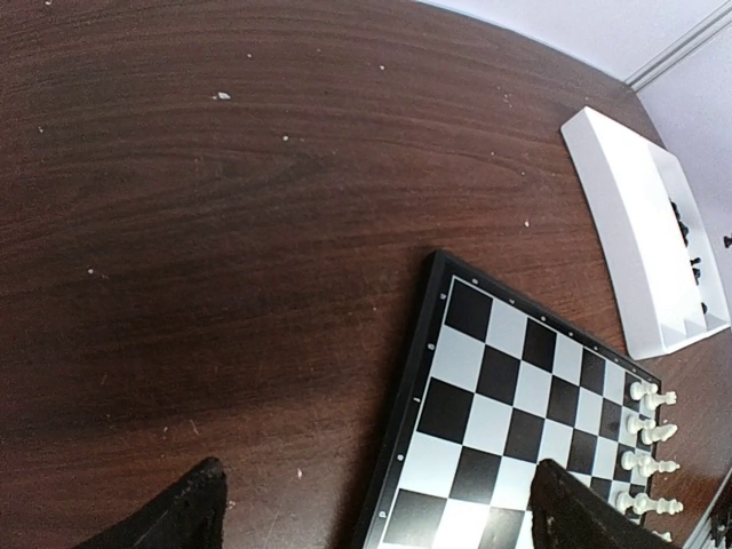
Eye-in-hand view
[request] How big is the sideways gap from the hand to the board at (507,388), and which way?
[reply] right 7.9 centimeters
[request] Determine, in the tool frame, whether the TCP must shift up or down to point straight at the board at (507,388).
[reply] down
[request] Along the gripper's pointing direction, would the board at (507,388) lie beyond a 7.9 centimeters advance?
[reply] yes
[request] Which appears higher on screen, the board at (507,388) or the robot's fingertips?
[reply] the board at (507,388)
